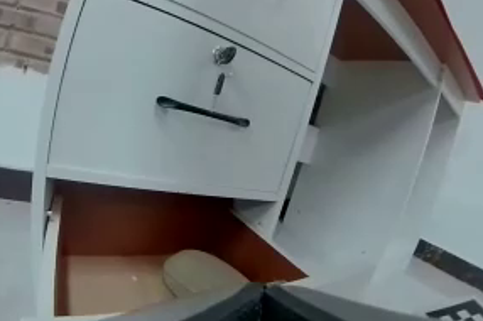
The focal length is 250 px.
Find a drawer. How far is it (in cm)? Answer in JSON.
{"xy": [134, 53], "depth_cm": 22.5}
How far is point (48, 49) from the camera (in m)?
0.562
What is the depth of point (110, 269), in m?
0.322
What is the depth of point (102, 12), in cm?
19.8
